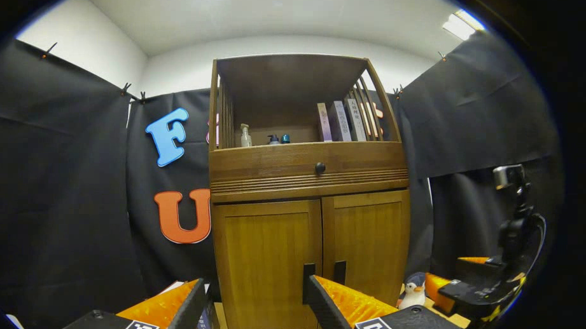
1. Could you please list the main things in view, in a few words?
Wooden cabinet, books, small bottle, letters, penguin toy, dark curtains, gripper fingers, robot arm
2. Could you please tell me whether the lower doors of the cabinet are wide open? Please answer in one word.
No
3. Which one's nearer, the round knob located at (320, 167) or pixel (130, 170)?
round knob located at (320, 167)
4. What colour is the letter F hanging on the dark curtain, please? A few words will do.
Light blue
